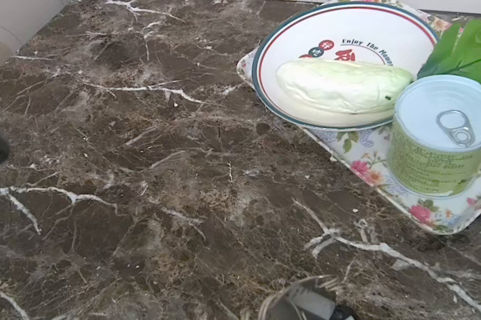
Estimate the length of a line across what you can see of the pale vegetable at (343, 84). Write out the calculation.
Physical size ≈ 4.6 cm
Edge pixels: (341, 112), (345, 61)
Size in the image = √((345 - 341)² + (112 - 61)²) = 51 px
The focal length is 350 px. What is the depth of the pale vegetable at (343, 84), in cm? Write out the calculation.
Depth = focal length × physical size / size in the image = 350 × 4.6 / 51 = 31.6 cm
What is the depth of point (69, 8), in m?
0.655
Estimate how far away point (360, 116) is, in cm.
33.4
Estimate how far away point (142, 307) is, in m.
0.303
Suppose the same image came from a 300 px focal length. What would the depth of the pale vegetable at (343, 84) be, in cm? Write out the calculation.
Depth = focal length × physical size / size in the image = 300 × 4.6 / 51 = 27.1 cm
